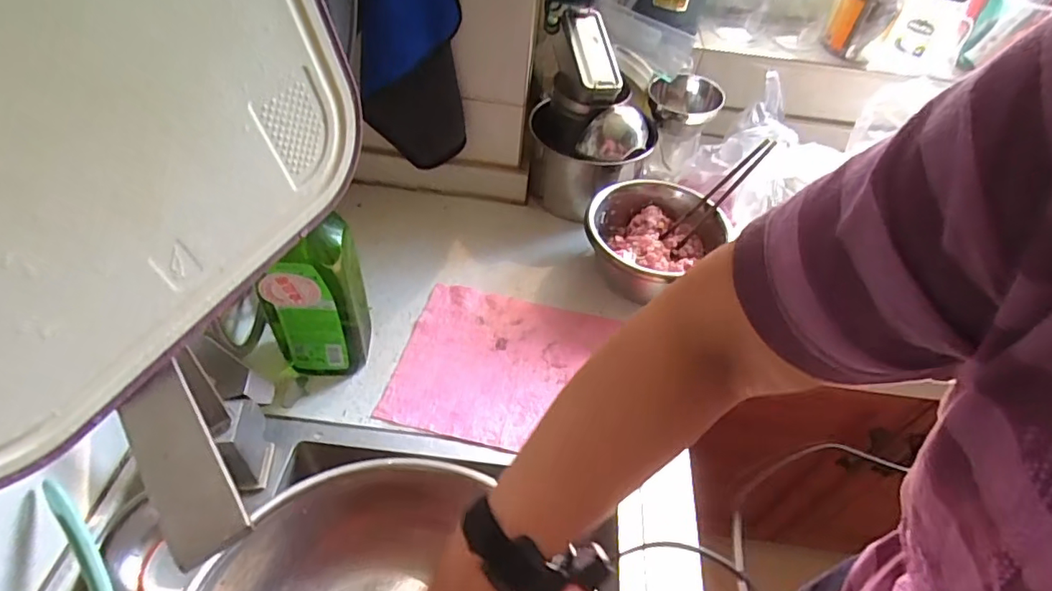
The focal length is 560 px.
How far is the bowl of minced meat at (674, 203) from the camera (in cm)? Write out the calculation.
Edges: (614, 291), (720, 211)
Real span ≈ 18.6 cm
Span in pixels = √((720 - 614)² + (291 - 211)²) = 133 px
Depth = focal length · real span / span in pixels = 560 · 18.6 / 133 = 78.3 cm
